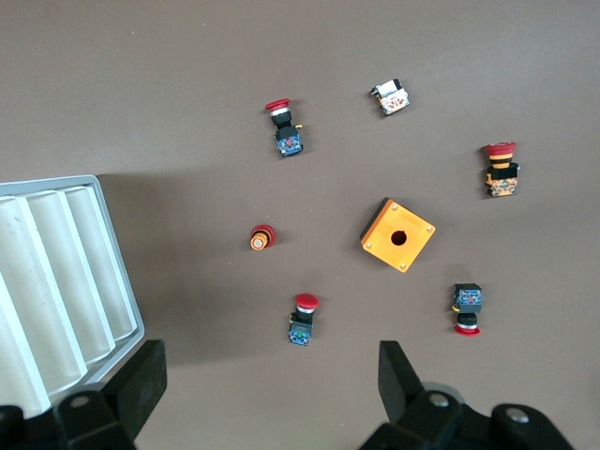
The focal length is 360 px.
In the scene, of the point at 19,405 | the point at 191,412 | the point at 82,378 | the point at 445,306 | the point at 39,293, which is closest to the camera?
the point at 19,405

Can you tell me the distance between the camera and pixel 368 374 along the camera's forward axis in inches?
24.56

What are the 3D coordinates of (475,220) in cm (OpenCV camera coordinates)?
(26.6, -1.3, 55.6)

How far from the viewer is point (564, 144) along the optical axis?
52.3 cm

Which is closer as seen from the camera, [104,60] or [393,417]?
[393,417]

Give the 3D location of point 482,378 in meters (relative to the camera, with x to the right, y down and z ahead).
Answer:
(0.305, 0.253, 0.612)

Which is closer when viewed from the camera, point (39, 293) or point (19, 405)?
point (19, 405)

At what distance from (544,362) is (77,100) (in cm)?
86.0

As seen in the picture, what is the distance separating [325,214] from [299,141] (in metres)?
0.12

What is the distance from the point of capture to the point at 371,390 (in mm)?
630

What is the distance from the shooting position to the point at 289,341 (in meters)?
0.62

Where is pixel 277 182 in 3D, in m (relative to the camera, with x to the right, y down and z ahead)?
(-0.040, -0.072, 0.564)

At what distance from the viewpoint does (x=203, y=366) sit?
0.64 meters

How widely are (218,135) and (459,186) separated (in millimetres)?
373

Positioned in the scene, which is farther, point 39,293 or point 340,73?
point 340,73

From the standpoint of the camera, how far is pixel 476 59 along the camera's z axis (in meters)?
0.51

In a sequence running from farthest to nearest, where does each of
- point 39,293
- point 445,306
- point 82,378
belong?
point 445,306, point 82,378, point 39,293

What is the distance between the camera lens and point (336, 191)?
56.0 centimetres

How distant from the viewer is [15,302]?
42.0cm

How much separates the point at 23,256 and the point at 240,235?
28.2 cm

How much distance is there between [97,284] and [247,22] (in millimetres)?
448

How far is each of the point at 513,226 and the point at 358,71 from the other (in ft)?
1.08

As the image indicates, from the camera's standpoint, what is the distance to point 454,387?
0.62 meters
